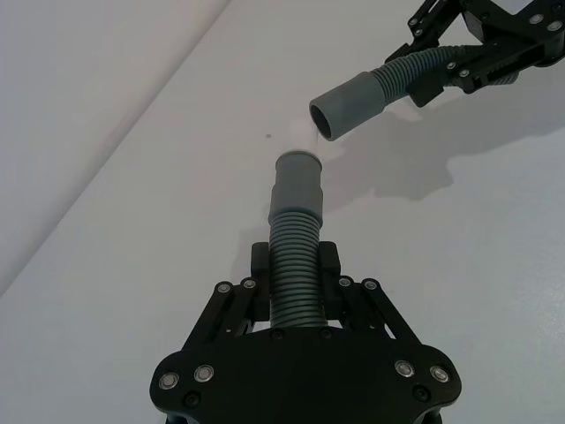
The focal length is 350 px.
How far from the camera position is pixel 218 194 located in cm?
25.3

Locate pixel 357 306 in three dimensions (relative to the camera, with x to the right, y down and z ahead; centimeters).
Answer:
(2.7, 3.4, 12.5)

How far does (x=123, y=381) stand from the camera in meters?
0.182

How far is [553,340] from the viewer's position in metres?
0.175

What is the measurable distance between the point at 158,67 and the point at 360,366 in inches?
14.94

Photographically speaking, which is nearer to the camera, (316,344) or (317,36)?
(316,344)

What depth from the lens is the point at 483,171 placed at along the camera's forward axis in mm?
243

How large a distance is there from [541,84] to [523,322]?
0.223 meters

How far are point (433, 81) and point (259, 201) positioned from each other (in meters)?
0.131

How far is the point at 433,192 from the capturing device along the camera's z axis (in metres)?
0.237

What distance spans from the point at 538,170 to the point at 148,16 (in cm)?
37.8

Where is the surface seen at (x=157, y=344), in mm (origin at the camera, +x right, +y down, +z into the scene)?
(-69, 72, 191)

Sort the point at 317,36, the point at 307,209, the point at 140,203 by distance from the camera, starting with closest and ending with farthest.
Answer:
the point at 307,209
the point at 140,203
the point at 317,36

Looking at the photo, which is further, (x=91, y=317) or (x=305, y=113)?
(x=305, y=113)

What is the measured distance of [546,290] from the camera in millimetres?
190

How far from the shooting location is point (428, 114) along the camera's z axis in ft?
0.932

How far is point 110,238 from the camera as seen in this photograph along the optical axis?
0.240m

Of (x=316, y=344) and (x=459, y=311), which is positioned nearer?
(x=316, y=344)

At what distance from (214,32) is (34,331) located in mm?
351

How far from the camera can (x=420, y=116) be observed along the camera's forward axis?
0.930 feet

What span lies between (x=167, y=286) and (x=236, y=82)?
0.699 ft

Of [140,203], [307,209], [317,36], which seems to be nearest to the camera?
[307,209]

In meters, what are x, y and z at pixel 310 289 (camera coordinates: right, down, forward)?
(0.012, 0.031, 0.142)
